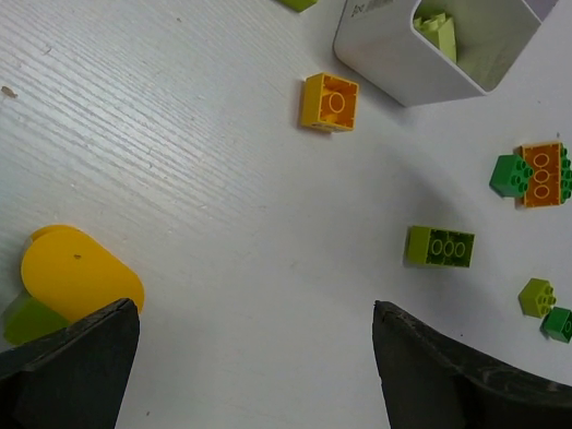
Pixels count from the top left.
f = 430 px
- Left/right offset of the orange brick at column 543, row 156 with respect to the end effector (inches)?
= right: 11
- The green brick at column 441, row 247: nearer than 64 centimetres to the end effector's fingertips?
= yes
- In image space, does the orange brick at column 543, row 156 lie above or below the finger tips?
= above
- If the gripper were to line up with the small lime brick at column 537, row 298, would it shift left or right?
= right
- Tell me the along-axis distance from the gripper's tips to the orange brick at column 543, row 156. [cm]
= 27
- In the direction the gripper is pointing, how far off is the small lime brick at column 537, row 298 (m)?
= 0.19
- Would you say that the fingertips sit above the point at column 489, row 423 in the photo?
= yes
